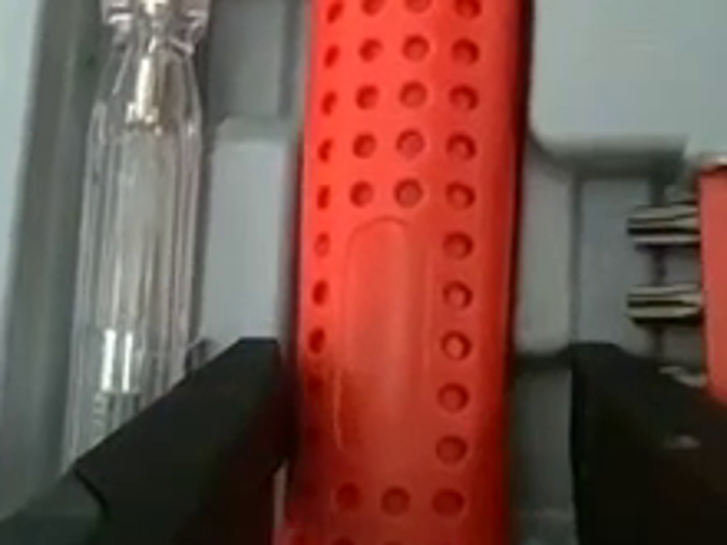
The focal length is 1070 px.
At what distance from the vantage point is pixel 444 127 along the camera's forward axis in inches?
4.02

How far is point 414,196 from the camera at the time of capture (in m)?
0.102

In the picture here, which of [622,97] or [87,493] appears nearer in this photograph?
[87,493]

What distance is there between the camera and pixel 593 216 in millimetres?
105

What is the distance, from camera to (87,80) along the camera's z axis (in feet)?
0.374

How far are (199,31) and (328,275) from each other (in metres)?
0.032

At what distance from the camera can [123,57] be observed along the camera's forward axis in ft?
0.366

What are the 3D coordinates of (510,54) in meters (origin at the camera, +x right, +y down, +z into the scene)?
(0.014, -0.022, 0.106)

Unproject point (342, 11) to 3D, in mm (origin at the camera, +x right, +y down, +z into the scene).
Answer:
(-2, -27, 107)

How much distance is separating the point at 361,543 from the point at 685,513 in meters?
0.031

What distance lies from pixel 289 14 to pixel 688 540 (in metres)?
0.070

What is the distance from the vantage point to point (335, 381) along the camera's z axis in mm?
101

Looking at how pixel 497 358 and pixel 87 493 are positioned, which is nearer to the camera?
pixel 87 493

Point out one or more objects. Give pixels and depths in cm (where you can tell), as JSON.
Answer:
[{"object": "clear-handled screwdriver", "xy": [140, 170]}, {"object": "red perforated screwdriver handle", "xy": [398, 100], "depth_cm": 10.3}]

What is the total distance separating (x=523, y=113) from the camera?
107 millimetres

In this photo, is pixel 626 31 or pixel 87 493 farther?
pixel 626 31

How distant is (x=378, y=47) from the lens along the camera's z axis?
0.105 m

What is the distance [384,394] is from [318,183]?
0.022 m
